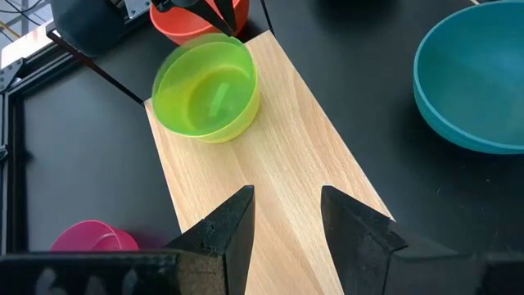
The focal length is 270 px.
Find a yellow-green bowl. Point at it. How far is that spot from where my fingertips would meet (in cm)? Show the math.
Where the fingertips would meet: pixel (289, 196), depth ≈ 11.0 cm
Yellow-green bowl: pixel (205, 86), depth ≈ 33.2 cm
Ahead = object depth - fingertip depth = 33.2 - 11.0 = 22.2 cm
Right of the fingertips ≈ -8.4 cm
Down from the fingertips ≈ -9.9 cm
Total distance = sqrt(ahead^2 + right^2 + down^2) = sqrt(22.2^2 + (-8.4)^2 + (-9.9)^2) = 25.7 cm
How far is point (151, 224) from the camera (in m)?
0.35
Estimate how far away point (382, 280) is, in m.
0.06
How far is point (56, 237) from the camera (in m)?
0.38
